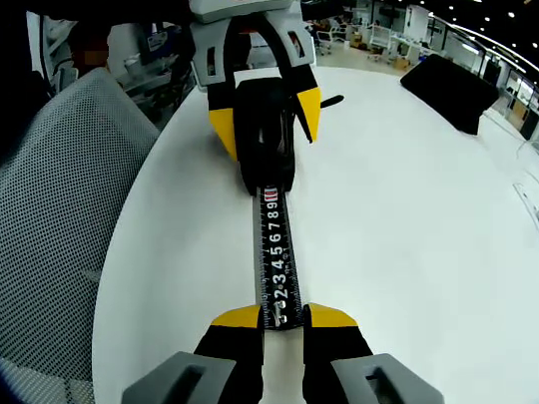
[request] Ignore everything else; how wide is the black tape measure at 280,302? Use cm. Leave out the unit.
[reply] 2.3
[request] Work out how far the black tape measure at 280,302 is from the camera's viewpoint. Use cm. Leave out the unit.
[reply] 11.5
